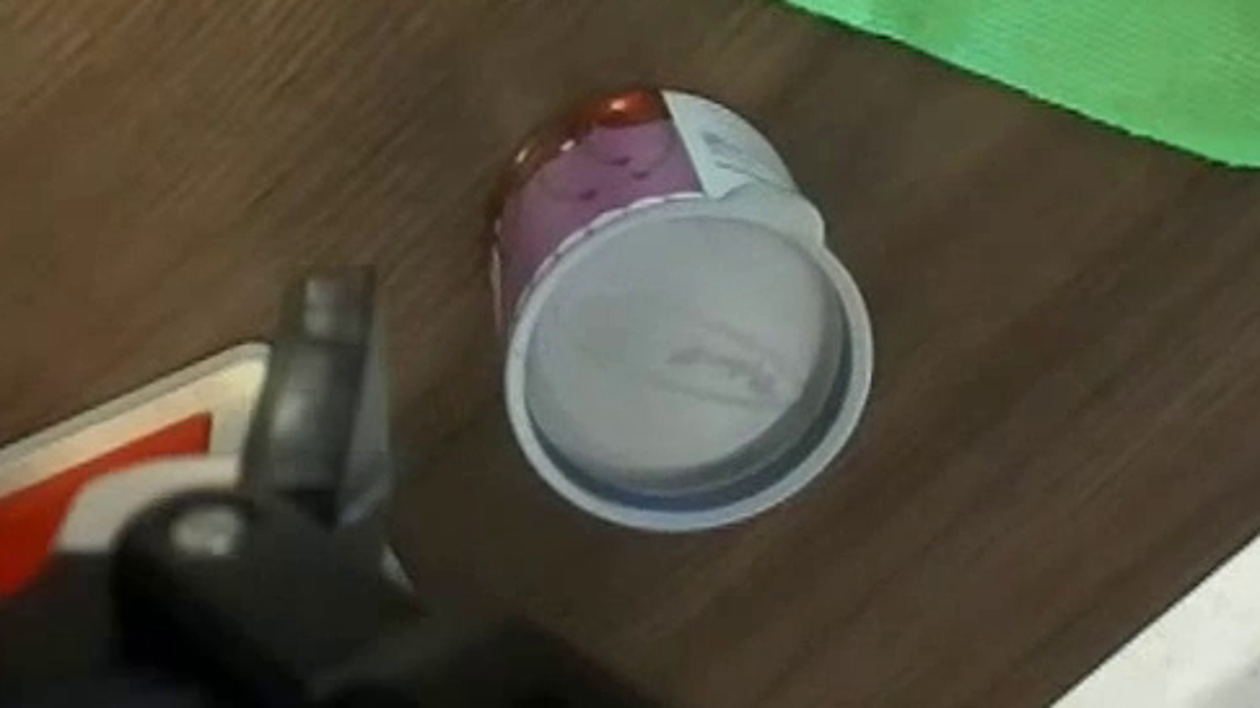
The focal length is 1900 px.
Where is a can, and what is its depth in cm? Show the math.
Position in the image: (683, 317)
Opposite edges: (657, 91), (706, 526)
Apparent size = sqrt((706 - 657)^2 + (526 - 91)^2) = 438 px
Physical size: about 8.2 cm
Depth = focal length * physical size / apparent size = 1900 * 8.2 / 438 = 35.6 cm
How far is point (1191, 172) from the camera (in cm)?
39.7
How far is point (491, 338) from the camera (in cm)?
39.4
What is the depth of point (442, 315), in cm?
39.1
